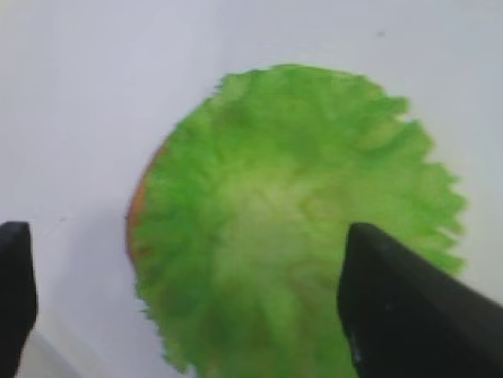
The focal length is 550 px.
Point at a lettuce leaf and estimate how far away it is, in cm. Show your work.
Pixel: (295, 231)
Endpoints: (168, 359), (408, 102)
Size in pixels = sqrt((408 - 168)**2 + (359 - 102)**2) = 352 px
Real size ~ 12.4 cm
Depth = focal length * real size / size in pixels = 550 * 12.4 / 352 = 19.4 cm
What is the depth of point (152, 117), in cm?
24.7
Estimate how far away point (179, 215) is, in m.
0.211
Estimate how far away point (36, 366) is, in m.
0.245
